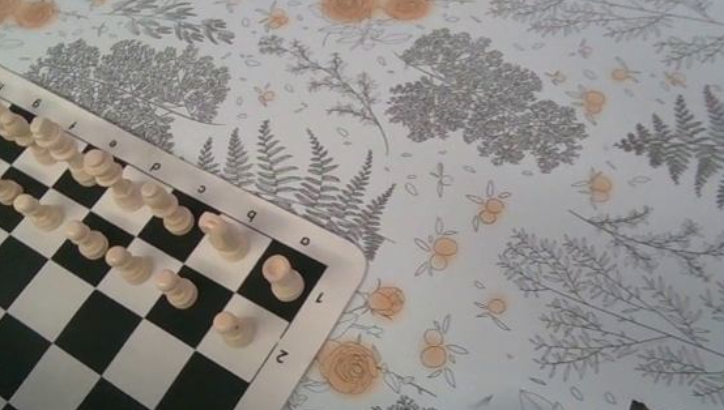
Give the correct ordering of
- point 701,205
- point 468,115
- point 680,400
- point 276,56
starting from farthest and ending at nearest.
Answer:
point 276,56, point 468,115, point 701,205, point 680,400

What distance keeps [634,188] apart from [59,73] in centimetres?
38.6

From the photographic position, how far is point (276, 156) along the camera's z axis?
1.145ft

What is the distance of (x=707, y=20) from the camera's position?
0.36 m

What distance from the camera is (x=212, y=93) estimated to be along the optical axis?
37.9 centimetres

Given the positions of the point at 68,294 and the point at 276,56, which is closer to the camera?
the point at 68,294

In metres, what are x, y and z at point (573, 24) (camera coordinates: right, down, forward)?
(0.137, -0.117, 0.373)

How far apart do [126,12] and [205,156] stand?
153 mm

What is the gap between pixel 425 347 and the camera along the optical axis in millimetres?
282

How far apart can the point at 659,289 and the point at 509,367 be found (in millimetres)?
89

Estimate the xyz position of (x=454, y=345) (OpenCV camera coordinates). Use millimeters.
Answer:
(47, 72, 282)

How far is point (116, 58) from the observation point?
40.5 cm

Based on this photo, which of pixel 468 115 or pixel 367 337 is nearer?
pixel 367 337

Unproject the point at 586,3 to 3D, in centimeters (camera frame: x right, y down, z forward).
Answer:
(14.8, -13.3, 38.0)

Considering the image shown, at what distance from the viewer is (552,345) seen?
0.28 metres

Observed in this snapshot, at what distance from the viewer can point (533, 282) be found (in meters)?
0.29

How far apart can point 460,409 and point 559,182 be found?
14.0 centimetres

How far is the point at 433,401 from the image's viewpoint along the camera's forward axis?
269mm

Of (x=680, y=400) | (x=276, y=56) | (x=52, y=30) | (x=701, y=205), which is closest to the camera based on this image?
(x=680, y=400)

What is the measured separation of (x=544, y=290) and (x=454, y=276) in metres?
0.05

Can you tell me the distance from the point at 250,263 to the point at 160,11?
0.725 ft

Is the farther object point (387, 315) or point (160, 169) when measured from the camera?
point (160, 169)

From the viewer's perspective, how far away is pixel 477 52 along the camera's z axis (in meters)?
0.37
